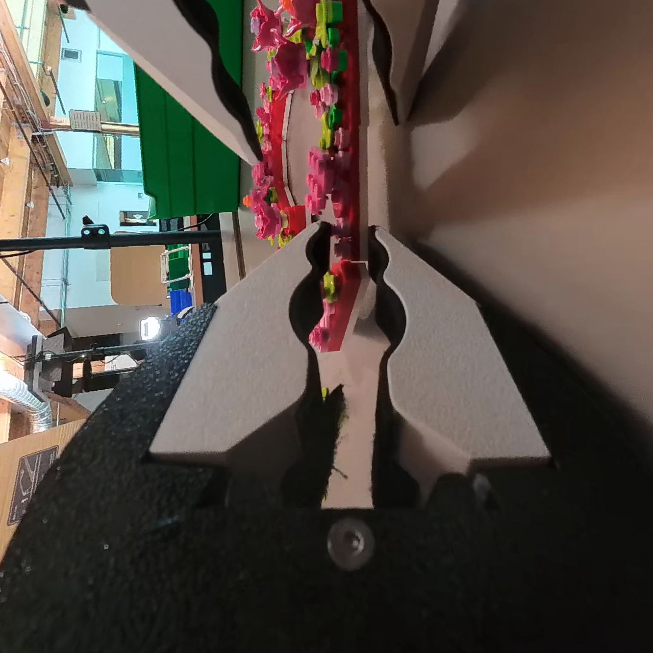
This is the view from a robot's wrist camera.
How far off is point (173, 333) from point (157, 466)? [millimetres] -> 31
Which is more close to camera, point (350, 178) or point (157, 466)? -> point (157, 466)
point (173, 333) further from lens than point (92, 583)
True or false? -> True.
Point (219, 424) — depth? [millimetres] -> 72
Depth estimate for point (460, 408), please. [millimetres] -> 73
What's the range from the camera to point (255, 417)? [millimetres] -> 73
Kindly provide the distance between point (255, 417) and point (350, 178). [millimetres] -> 94
